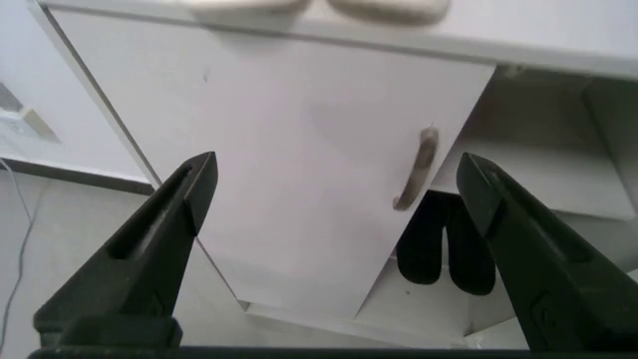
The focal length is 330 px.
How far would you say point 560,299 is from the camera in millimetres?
73

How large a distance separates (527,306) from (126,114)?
0.286m

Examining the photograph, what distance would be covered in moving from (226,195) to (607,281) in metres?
0.317

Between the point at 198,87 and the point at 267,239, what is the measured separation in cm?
24.1

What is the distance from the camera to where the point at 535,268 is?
82 millimetres

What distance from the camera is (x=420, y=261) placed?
481 millimetres

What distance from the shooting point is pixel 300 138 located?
25.3 cm

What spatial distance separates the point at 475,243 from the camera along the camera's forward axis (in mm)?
482

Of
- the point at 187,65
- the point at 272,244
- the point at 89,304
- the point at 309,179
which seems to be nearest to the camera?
the point at 89,304

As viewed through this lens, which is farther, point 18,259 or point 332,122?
point 18,259

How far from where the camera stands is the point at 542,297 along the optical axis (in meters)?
0.080

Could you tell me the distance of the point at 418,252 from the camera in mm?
488

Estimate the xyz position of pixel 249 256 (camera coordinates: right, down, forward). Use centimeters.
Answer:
(-10.0, 11.3, 47.8)

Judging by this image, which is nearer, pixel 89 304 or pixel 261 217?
pixel 89 304

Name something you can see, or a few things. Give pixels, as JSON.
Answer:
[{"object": "metal handle", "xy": [417, 171]}]

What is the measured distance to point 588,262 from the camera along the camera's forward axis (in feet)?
0.247

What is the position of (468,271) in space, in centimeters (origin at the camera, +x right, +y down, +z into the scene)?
(22.1, 13.6, 47.8)
